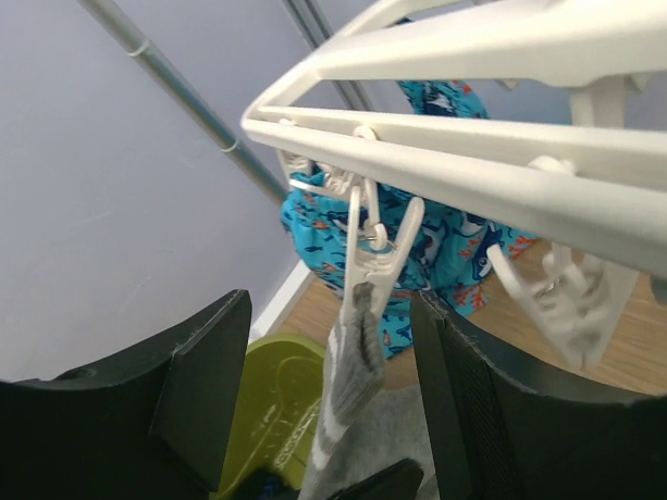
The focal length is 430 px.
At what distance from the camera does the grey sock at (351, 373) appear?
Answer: 161 mm.
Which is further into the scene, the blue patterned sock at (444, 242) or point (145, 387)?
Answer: The blue patterned sock at (444, 242), it's more distant.
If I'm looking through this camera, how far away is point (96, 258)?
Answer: It's 497 mm away.
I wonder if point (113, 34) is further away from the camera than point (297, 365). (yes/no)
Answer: No
